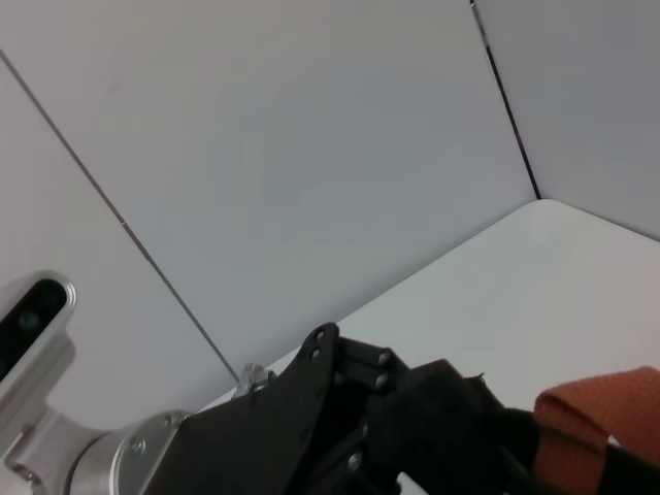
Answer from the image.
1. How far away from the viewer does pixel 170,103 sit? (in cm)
56.0 centimetres from the camera.
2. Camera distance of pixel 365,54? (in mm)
597 millimetres.
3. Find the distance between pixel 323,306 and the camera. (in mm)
About 689 millimetres.
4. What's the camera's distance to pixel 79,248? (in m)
It's roughly 0.585 metres from the lens.
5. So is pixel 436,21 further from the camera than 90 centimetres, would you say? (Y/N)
N.
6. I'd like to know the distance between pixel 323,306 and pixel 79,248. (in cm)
About 25.5 centimetres.
